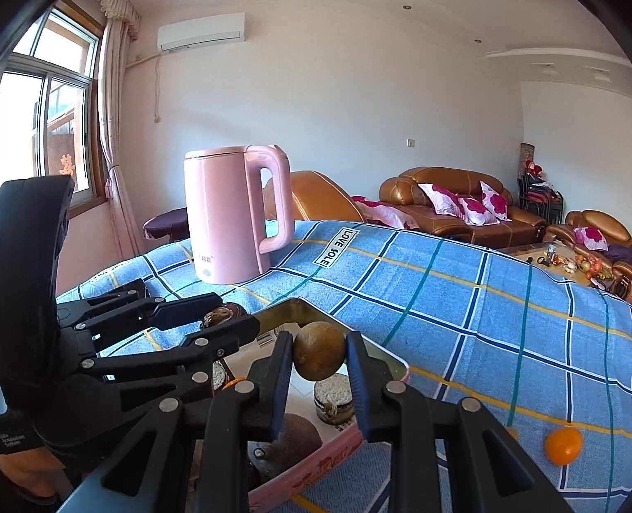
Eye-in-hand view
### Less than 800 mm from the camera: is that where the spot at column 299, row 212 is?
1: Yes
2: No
2

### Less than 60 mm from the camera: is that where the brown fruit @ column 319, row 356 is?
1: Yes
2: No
2

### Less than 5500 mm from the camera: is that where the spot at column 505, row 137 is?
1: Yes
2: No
1

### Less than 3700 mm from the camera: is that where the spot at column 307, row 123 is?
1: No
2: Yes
2

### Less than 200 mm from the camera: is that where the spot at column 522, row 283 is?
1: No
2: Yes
1

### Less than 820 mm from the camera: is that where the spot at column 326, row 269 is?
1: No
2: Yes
2

